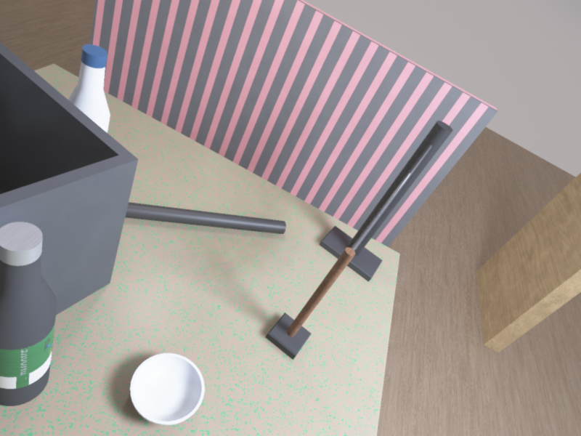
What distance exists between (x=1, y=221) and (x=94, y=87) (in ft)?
0.93

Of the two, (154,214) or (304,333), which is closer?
(304,333)

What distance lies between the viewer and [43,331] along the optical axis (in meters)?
0.39

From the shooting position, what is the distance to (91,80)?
0.57 metres

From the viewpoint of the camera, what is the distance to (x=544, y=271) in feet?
6.38

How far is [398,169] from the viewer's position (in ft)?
3.15

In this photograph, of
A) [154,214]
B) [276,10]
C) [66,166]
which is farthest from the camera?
[276,10]

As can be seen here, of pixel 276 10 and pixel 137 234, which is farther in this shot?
pixel 276 10

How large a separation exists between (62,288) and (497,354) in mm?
2109

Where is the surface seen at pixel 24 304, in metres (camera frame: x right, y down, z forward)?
(-0.220, 0.072, 0.356)

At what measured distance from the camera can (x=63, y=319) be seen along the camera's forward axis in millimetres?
533

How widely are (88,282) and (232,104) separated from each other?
1.881ft

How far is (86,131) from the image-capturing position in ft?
1.53

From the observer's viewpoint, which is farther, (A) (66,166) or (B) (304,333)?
(B) (304,333)

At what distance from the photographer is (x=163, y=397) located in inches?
20.07

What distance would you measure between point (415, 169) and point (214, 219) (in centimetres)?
33.9

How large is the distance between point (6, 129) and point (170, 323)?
1.077 feet

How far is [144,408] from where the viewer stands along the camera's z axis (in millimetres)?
489

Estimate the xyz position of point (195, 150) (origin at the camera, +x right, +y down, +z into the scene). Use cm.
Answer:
(-19.6, -14.0, 89.1)

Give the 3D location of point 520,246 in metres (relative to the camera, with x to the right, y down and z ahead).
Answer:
(1.190, 0.149, 2.232)

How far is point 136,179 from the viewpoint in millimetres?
760

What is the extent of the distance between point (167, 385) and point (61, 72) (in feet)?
2.32

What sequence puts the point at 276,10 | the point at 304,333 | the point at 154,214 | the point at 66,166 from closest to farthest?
1. the point at 66,166
2. the point at 304,333
3. the point at 154,214
4. the point at 276,10
